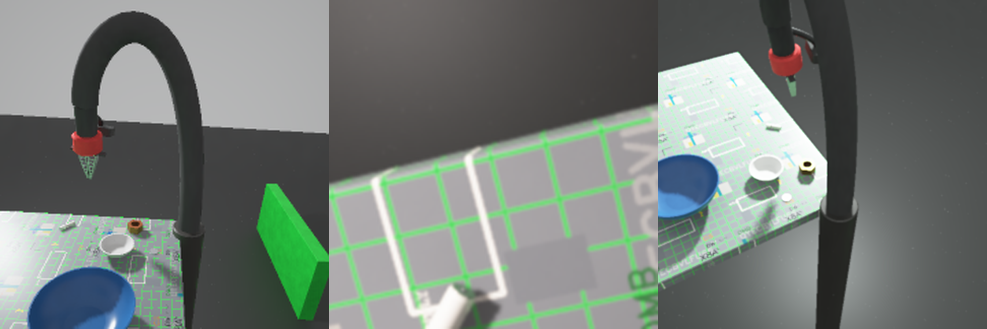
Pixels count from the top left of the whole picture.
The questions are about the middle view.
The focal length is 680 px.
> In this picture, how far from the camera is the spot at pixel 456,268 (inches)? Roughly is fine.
Roughly 10 inches.
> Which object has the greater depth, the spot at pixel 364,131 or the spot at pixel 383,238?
The spot at pixel 364,131.
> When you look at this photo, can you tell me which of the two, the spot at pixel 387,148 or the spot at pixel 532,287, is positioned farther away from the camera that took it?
The spot at pixel 387,148.
